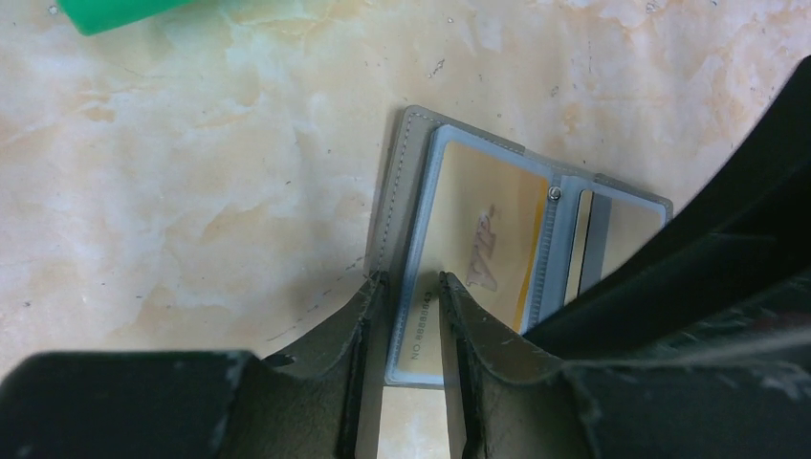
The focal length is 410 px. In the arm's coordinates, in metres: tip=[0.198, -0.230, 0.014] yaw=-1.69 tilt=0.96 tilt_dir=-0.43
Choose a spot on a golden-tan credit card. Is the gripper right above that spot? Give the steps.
Golden-tan credit card: pixel (483, 229)
Spot straight below the gripper: (404, 281)
Gap right in the picture ≈ 0.032 m
Gap up in the picture ≈ 0.020 m
Picture right, in the arm's axes = (cos(yaw), sin(yaw)) = (cos(-1.69), sin(-1.69)) = (-0.119, -0.993)
Picture up, in the arm's axes = (-sin(yaw), cos(yaw)) = (0.993, -0.119)
Move = gap right × picture right + gap up × picture up = 0.032 × (-0.119, -0.993) + 0.020 × (0.993, -0.119) = (0.016, -0.034) m
New position = tip + move = (0.198, -0.230) + (0.016, -0.034) = (0.214, -0.264) m
Length of the move = √(0.016² + (-0.034)²) = 0.038 m
Lined up (within 0.02 m)? 0.038 ≥ 0.02, so no
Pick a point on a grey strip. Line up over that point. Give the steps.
Grey strip: pixel (593, 239)
Spot straight below the gripper: (404, 281)
Gap right in the picture ≈ 0.093 m
Gap up in the picture ≈ 0.016 m
Picture right, in the arm's axes = (cos(yaw), sin(yaw)) = (cos(-1.69), sin(-1.69)) = (-0.119, -0.993)
Picture up, in the arm's axes = (-sin(yaw), cos(yaw)) = (0.993, -0.119)
Move = gap right × picture right + gap up × picture up = 0.093 × (-0.119, -0.993) + 0.016 × (0.993, -0.119) = (0.005, -0.094) m
New position = tip + move = (0.198, -0.230) + (0.005, -0.094) = (0.203, -0.324) m
Length of the move = √(0.005² + (-0.094)²) = 0.094 m
Lined up before the move (within 0.02 m)? 0.094 ≥ 0.02, so no
